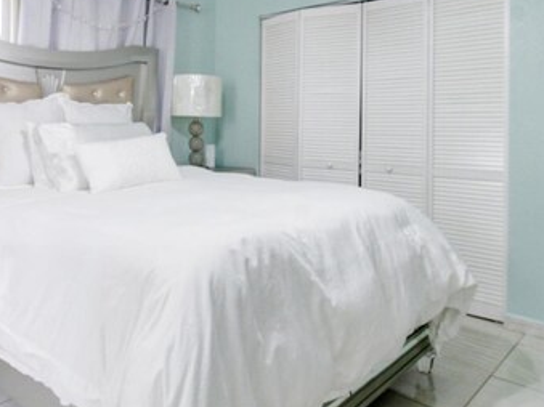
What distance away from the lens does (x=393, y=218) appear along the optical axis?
83.5 inches

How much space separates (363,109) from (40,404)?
2.87 m

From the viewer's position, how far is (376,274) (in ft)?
6.10

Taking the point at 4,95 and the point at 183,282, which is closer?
the point at 183,282

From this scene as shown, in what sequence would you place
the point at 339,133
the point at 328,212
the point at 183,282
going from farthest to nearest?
the point at 339,133, the point at 328,212, the point at 183,282

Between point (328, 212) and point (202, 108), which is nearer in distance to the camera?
point (328, 212)

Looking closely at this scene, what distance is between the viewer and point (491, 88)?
3160 millimetres

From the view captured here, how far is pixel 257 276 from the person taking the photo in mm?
1390

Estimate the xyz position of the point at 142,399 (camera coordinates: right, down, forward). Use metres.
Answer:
(-0.31, 0.46, 1.18)

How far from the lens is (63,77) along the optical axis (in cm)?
309

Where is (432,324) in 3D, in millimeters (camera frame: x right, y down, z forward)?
(715, 542, 2404)

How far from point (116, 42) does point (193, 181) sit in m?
1.53

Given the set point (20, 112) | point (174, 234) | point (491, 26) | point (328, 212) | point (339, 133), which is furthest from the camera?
point (339, 133)

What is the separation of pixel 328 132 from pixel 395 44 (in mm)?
804

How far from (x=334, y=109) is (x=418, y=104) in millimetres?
645

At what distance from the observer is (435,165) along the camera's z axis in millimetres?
3421

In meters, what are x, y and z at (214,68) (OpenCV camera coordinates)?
(-0.55, -1.27, 4.49)

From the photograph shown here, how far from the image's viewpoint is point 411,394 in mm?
2403

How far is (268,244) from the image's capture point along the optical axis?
1487 millimetres

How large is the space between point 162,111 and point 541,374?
9.52 feet

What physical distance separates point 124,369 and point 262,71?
11.1 feet

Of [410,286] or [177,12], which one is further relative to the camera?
[177,12]

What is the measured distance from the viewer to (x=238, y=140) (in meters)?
4.46
